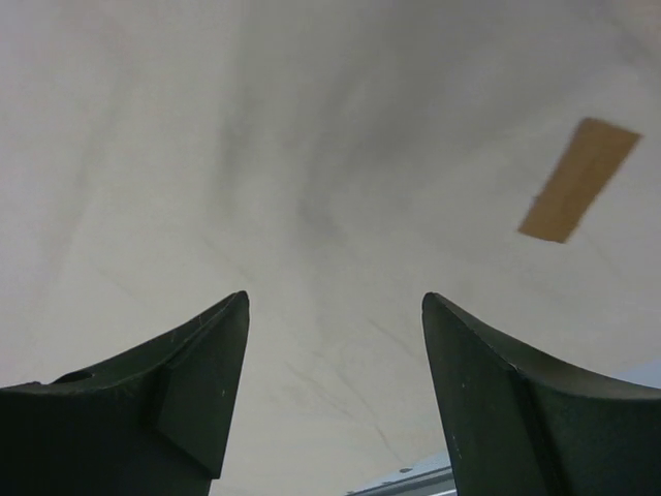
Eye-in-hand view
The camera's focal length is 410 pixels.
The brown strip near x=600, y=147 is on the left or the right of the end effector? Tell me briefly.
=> To reach the brown strip near x=600, y=147, the hand has to go right.
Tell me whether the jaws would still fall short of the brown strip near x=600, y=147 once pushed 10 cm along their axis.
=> no
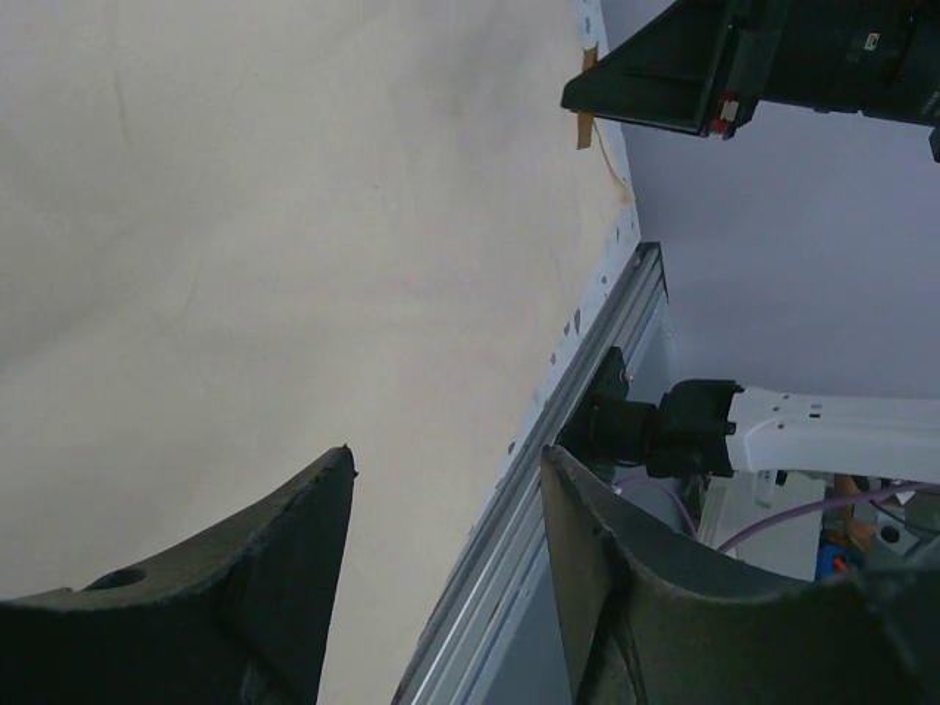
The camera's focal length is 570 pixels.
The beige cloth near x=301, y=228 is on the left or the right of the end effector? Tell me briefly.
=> To reach the beige cloth near x=301, y=228, the hand has to go left.
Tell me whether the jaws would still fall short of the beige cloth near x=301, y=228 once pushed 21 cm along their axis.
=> no
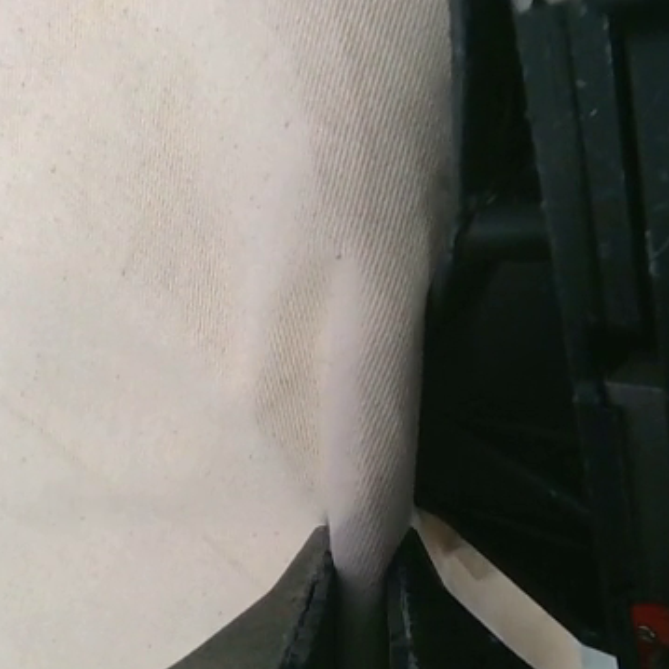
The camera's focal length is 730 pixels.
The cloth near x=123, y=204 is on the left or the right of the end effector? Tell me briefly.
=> To reach the cloth near x=123, y=204, the hand has to go left.
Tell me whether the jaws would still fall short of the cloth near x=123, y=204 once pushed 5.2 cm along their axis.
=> yes
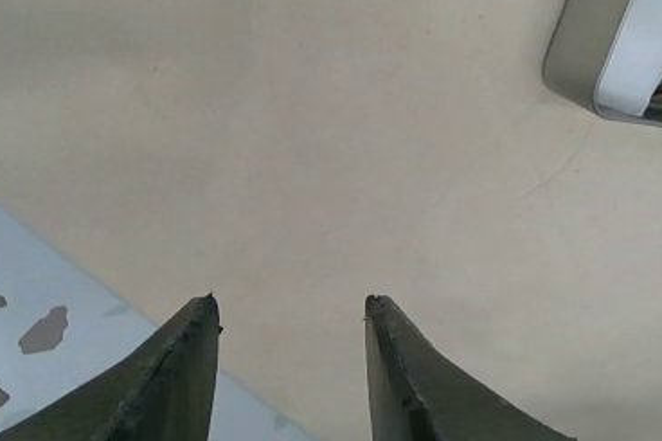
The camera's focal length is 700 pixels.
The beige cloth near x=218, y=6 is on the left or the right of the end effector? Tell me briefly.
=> To reach the beige cloth near x=218, y=6, the hand has to go left.
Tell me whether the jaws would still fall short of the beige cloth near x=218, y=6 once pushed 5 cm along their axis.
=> yes
